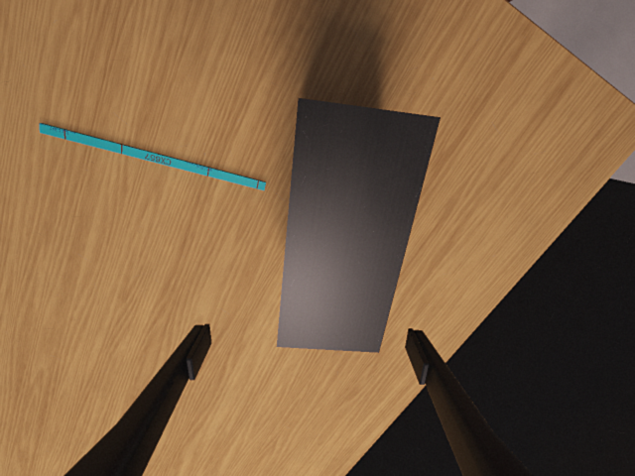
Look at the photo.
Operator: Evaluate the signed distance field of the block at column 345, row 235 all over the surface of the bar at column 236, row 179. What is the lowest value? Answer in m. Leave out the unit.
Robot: 0.026
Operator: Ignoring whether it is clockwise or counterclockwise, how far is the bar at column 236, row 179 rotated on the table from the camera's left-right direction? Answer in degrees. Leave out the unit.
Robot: 16
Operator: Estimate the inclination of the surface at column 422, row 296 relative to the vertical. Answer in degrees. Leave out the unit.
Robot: 90
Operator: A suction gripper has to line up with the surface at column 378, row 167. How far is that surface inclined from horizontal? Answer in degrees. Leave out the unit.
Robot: 0
